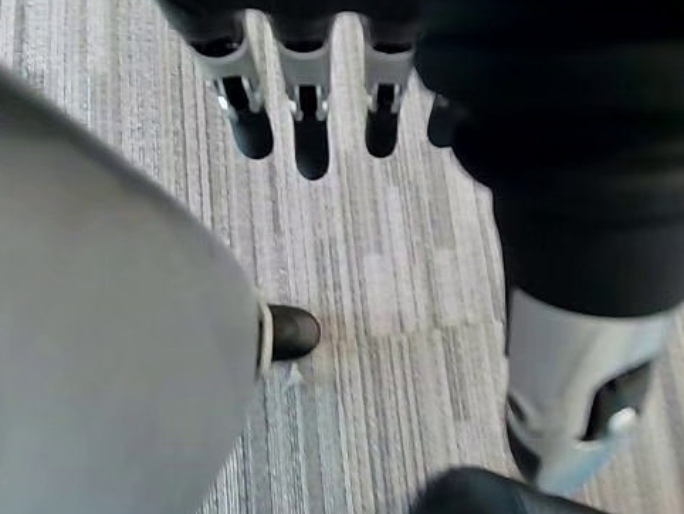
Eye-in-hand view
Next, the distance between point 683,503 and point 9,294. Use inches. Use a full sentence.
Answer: The distance separating point 683,503 and point 9,294 is roughly 33.2 inches.
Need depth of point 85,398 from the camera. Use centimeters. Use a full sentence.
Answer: Looking through the camera, point 85,398 is about 11.0 centimeters away.
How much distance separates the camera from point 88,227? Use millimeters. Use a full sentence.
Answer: Along the camera's viewing axis, point 88,227 is 106 millimeters out.
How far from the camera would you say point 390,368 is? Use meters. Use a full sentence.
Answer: The estimated depth of point 390,368 from the camera is 0.537 meters.
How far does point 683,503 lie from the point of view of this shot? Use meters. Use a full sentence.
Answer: Relative to the camera, point 683,503 sits at a depth of 0.611 meters.
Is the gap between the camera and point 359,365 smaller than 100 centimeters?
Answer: yes
